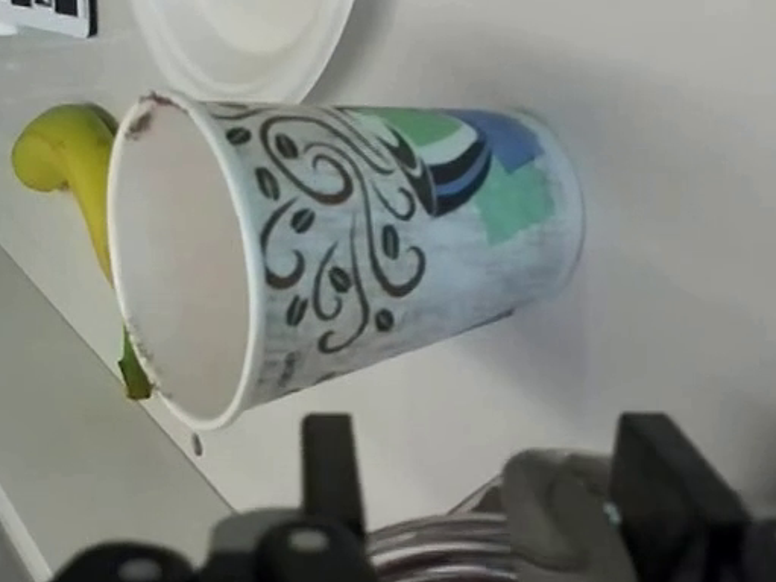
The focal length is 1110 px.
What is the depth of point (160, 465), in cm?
58.0
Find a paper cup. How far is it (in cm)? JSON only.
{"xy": [331, 234], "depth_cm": 25.7}
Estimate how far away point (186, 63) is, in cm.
47.1
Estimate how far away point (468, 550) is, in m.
0.200
